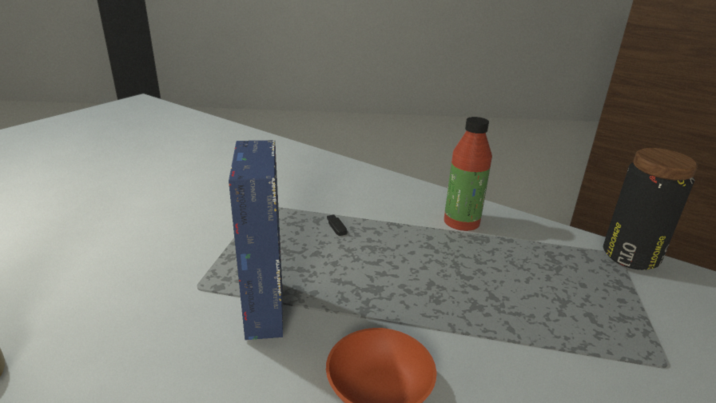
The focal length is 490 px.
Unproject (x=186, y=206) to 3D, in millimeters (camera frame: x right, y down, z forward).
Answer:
(-260, 8, 748)

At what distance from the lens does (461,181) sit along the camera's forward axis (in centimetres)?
68.2

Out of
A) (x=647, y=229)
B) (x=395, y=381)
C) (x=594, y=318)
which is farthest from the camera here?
(x=647, y=229)

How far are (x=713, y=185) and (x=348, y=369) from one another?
157.2 cm

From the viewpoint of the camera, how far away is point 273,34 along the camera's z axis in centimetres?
278.7

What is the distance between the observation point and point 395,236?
69.1 cm

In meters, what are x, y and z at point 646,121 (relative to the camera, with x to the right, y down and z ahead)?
(0.927, -0.258, 1.587)

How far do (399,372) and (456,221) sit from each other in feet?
0.951

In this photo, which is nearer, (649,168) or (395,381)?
(395,381)

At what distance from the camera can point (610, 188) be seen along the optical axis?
173.1 centimetres

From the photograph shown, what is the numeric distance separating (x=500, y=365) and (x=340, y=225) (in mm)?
294

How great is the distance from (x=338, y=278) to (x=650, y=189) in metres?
0.387

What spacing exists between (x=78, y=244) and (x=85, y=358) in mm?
220

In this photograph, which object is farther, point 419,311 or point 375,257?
point 375,257

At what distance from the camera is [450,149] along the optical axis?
2549 mm

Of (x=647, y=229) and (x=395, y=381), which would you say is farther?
(x=647, y=229)

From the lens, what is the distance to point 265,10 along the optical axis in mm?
2726

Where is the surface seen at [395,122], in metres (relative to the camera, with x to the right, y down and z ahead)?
(0.221, -0.457, 2.872)

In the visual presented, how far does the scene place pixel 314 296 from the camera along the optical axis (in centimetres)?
57.2

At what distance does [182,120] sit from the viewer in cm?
107.5

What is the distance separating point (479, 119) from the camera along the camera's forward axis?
2.186 ft

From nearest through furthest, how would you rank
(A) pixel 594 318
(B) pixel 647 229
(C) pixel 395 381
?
(C) pixel 395 381 < (A) pixel 594 318 < (B) pixel 647 229

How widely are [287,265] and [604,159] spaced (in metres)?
1.451
